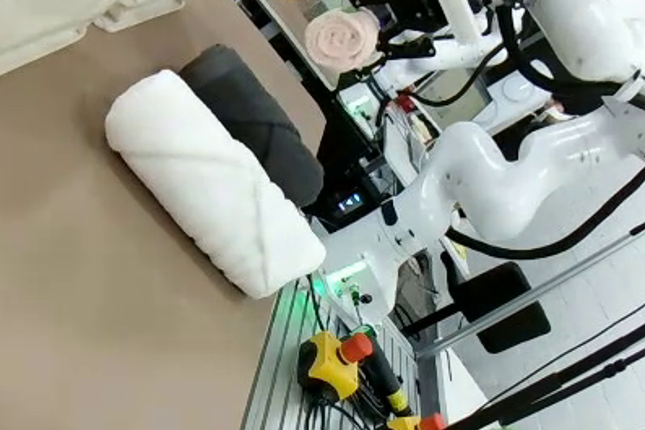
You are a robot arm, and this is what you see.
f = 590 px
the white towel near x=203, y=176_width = 3.3in
